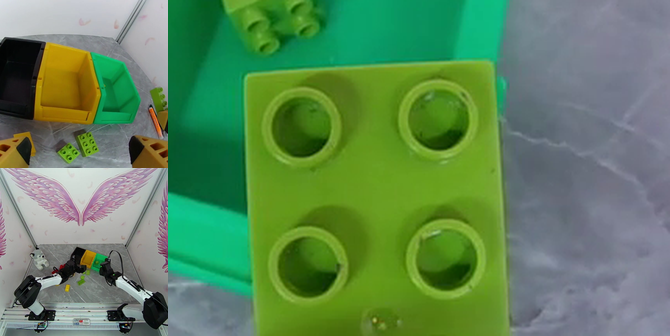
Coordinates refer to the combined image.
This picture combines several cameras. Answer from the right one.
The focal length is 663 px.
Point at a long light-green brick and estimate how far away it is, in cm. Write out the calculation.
Pixel: (380, 284)
Endpoints: (254, 314), (509, 299)
Size in pixels = sqrt((509 - 254)^2 + (314 - 299)^2) = 255 px
True size: about 3.0 cm
Depth = focal length * true size / size in pixels = 663 * 3.0 / 255 = 7.8 cm
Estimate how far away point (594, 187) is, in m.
0.218
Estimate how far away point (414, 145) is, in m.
0.076
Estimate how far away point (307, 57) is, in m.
0.241
